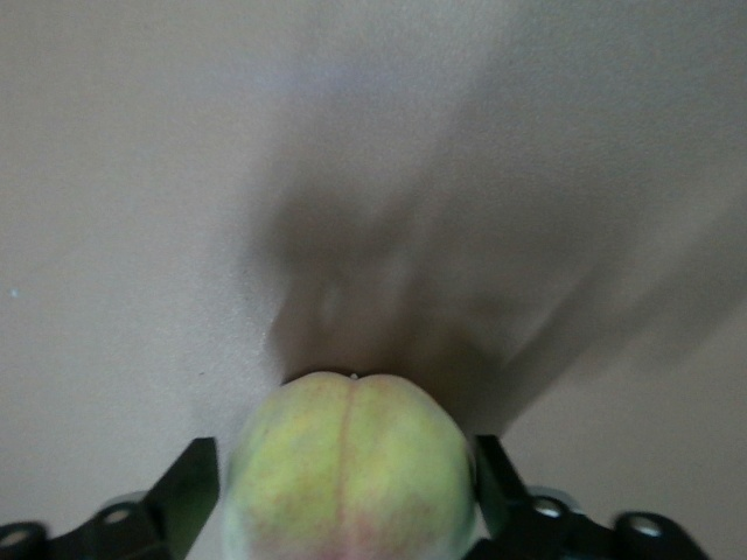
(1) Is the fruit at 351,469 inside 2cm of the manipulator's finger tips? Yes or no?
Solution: No.
